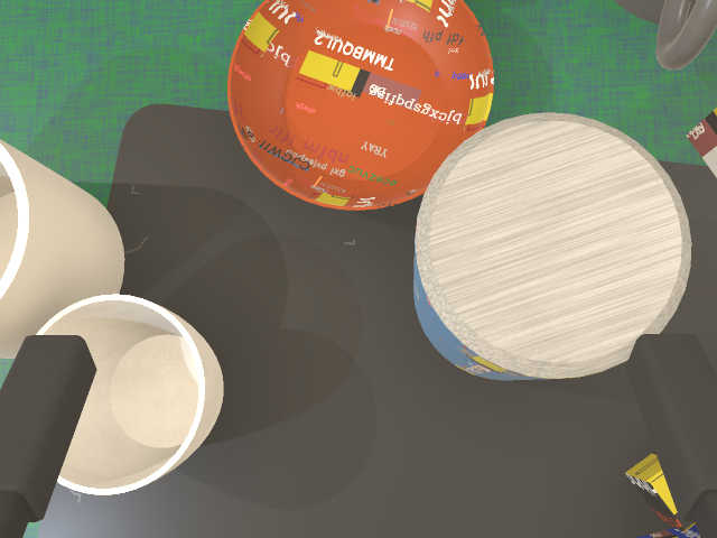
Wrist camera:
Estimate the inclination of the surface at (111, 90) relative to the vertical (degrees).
90
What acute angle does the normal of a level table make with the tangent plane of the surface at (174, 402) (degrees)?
90
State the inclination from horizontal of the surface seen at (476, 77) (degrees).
52
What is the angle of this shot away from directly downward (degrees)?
10
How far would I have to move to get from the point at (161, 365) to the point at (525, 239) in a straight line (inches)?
7
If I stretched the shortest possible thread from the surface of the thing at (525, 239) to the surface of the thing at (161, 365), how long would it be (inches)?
3
